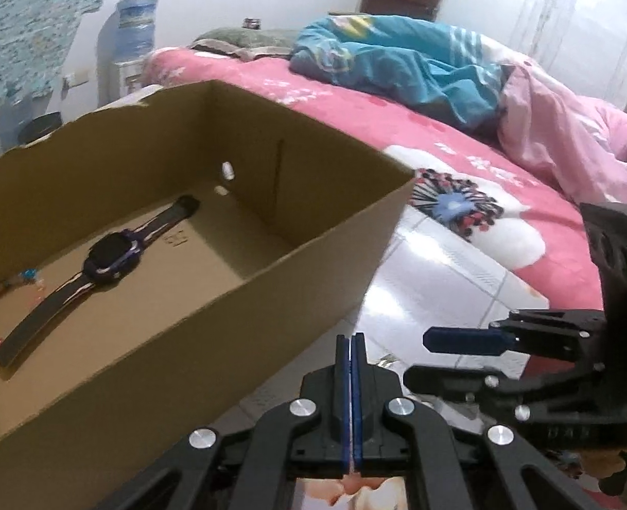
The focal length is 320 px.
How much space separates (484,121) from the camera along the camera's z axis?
0.522 m

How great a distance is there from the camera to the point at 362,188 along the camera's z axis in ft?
0.650

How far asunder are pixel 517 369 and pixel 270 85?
1.831 feet

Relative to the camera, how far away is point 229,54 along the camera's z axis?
660 mm

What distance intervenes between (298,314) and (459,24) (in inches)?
109.31

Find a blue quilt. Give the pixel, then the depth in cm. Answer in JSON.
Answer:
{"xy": [395, 61], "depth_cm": 54.6}

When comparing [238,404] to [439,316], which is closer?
[238,404]

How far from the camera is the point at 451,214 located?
318mm

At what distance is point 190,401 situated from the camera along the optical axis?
0.395 feet

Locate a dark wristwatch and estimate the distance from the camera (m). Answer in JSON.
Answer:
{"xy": [109, 261], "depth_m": 0.210}

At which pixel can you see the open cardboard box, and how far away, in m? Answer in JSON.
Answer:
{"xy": [189, 334], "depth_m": 0.090}

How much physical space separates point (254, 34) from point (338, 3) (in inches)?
89.51

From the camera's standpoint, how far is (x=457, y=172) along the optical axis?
36.2cm

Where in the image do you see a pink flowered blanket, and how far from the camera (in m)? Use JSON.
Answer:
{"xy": [473, 210], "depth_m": 0.313}

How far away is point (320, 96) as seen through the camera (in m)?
0.503

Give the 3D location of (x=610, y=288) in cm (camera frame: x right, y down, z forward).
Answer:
(17.1, 1.7, 12.3)

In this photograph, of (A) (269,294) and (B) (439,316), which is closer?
(A) (269,294)

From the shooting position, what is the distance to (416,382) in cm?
15.4

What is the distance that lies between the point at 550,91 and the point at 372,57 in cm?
37.1

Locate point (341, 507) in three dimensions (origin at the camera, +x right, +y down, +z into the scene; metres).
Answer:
(0.012, 0.138, 0.133)

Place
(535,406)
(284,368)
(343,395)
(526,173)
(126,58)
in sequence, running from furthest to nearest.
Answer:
(126,58) → (526,173) → (284,368) → (535,406) → (343,395)
